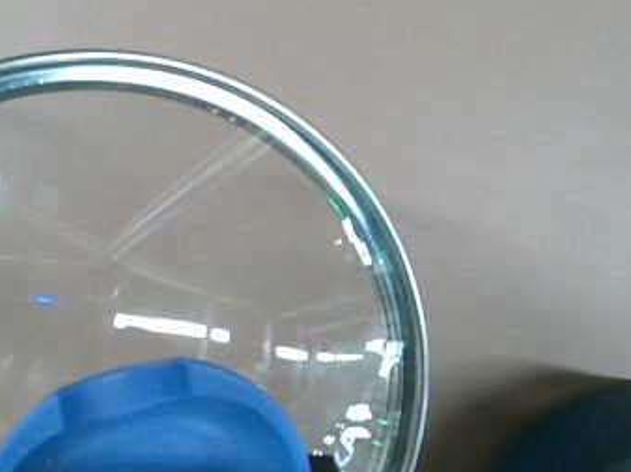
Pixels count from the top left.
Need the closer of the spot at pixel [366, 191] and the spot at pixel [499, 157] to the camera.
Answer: The spot at pixel [366, 191]
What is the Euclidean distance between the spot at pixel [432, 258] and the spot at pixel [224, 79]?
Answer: 0.212 m
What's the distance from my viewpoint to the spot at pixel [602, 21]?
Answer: 0.375 m
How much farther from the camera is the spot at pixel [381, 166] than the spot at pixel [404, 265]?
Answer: 0.170 m
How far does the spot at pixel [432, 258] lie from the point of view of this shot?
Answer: 0.373 m
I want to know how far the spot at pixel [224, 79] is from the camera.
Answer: 0.184 m
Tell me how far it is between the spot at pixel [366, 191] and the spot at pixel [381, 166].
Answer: 0.176 m
